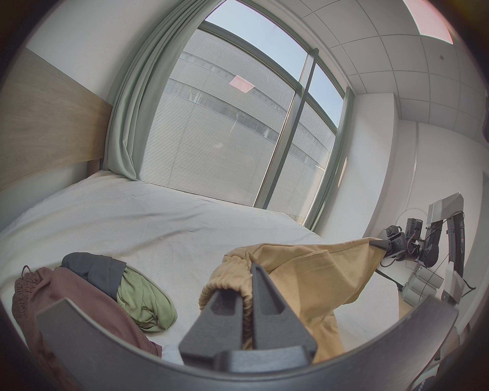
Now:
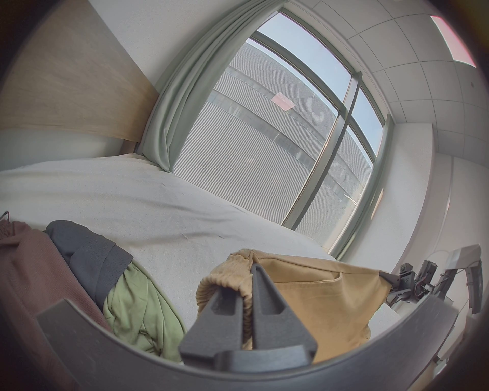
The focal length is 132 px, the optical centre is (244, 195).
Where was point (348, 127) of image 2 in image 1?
[306, 103]
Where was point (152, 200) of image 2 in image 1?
[128, 213]
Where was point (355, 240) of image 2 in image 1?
[327, 207]
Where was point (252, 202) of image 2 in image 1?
[222, 190]
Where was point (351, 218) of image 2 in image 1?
[319, 188]
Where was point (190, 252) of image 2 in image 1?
[167, 249]
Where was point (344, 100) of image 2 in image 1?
[300, 78]
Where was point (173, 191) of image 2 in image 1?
[144, 199]
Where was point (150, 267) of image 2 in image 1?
[140, 267]
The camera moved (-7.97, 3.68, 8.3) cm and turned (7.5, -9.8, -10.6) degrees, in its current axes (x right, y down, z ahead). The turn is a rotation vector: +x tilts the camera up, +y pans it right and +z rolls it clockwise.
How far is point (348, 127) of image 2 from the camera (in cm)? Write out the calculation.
Match in image 1: (306, 103)
Lens distortion: too large to triangulate
Depth ≈ 131.5 cm
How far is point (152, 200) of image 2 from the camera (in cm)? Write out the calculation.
Match in image 1: (128, 213)
Lens distortion: too large to triangulate
Depth ≈ 40.9 cm
